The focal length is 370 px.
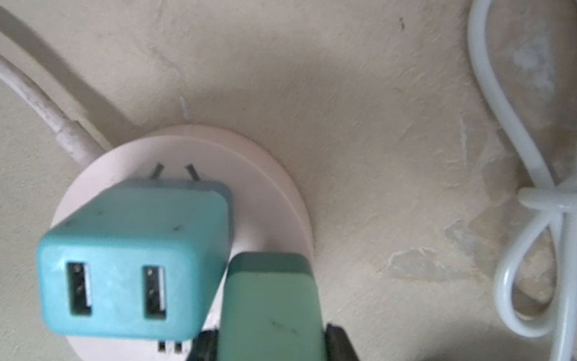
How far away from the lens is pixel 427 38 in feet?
0.473

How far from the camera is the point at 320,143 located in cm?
15.5

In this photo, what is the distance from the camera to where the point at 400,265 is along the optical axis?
0.546 ft

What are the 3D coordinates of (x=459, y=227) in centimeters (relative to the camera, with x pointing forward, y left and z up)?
(16.2, -7.0, -1.7)

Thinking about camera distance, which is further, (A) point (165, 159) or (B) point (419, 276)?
(B) point (419, 276)

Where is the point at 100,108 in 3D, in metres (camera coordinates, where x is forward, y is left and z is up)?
(0.152, 0.080, 0.029)

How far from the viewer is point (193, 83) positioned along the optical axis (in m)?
0.150

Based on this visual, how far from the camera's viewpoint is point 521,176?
0.157 m

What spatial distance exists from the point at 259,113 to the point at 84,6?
8.2 centimetres

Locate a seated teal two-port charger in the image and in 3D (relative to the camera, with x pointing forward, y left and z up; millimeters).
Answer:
(134,260), at (86, 35, -17)

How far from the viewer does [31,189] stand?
16.1cm

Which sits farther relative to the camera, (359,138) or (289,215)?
(359,138)

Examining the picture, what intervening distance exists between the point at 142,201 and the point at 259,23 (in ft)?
0.264

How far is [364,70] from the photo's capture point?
14.7 cm

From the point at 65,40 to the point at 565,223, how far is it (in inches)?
8.15

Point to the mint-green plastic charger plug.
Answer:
(270, 287)

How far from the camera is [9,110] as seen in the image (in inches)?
6.04

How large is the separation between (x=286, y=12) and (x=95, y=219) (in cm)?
9.9

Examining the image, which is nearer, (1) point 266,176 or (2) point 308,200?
(1) point 266,176
